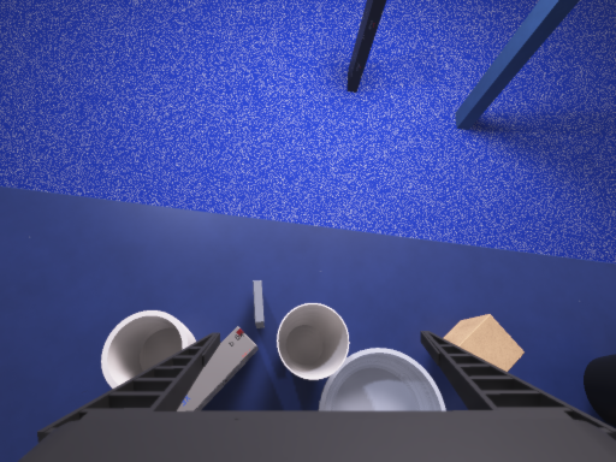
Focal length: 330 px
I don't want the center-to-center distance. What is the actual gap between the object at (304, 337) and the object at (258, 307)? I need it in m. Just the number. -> 0.018
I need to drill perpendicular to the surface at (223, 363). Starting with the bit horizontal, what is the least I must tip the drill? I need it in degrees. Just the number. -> 90
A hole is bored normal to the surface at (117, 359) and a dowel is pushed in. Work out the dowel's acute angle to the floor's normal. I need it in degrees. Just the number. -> 87
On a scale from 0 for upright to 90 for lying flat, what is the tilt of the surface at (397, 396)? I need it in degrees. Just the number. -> 90
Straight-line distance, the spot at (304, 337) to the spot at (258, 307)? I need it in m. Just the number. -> 0.080
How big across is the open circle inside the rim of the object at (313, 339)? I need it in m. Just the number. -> 0.067
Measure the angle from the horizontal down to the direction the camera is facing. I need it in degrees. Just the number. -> 67
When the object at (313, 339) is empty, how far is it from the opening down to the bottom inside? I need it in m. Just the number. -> 0.080
